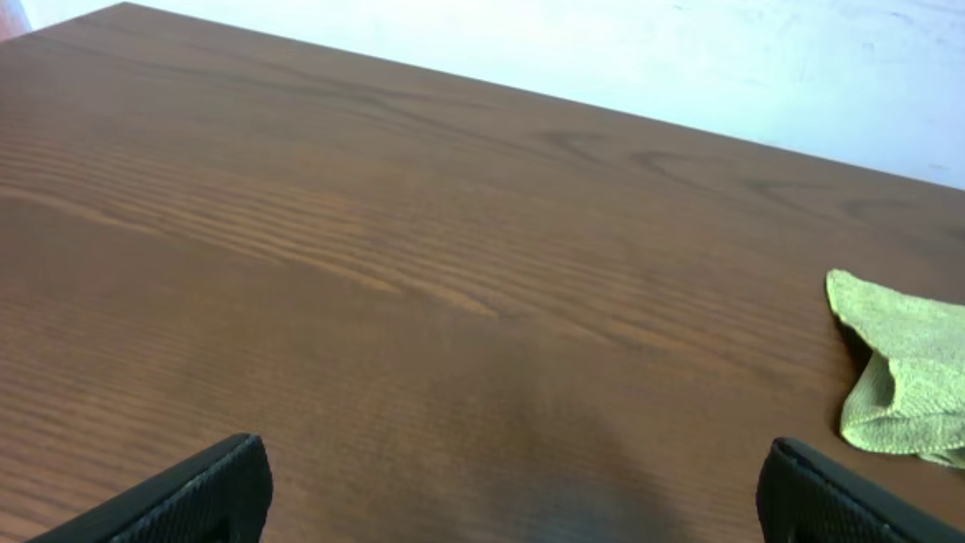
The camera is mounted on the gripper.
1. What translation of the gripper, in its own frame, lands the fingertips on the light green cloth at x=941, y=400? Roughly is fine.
In gripper coordinates, the offset from the fingertips to the light green cloth at x=941, y=400 is 27 cm right, 14 cm down and 19 cm forward.
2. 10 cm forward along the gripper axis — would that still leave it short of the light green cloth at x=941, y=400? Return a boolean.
true
